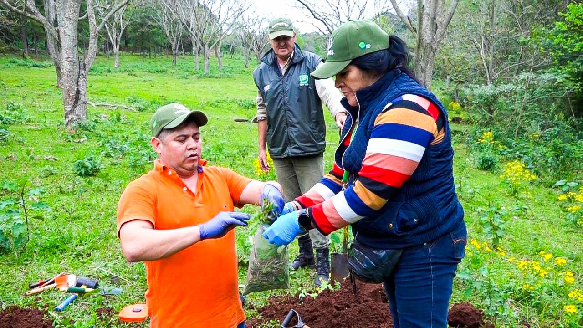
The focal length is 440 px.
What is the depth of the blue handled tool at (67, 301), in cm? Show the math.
Edge pixels: (56, 311), (76, 294)
Physical span across the view ≈ 22.4 cm
Apparent span = √((76 − 56)² + (311 − 294)²) = 26 px
Distance = focal length × physical span ÷ apparent span = 440 × 22.4 ÷ 26 = 379.1 cm
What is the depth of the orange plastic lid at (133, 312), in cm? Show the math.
Edge pixels: (118, 315), (147, 311)
Physical span across the view ≈ 23.0 cm
Apparent span = √((147 − 118)² + (315 − 311)²) = 29 px
Distance = focal length × physical span ÷ apparent span = 440 × 23.0 ÷ 29 = 349.0 cm
